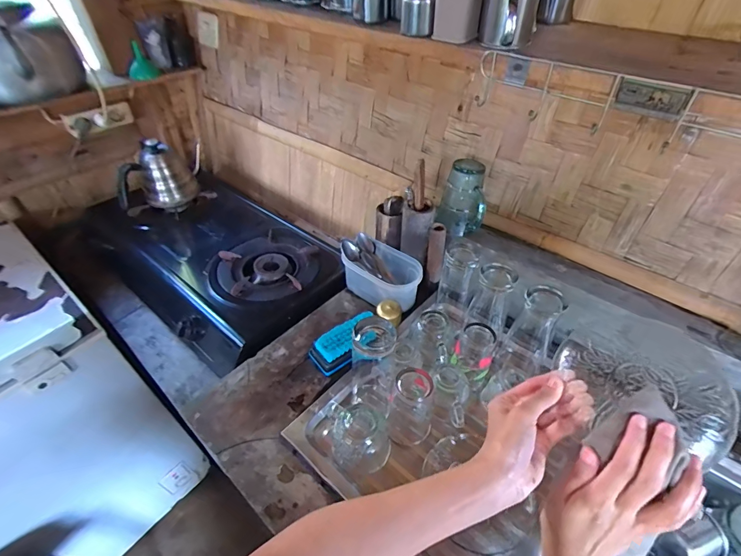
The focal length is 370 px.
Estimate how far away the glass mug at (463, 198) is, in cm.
67.7
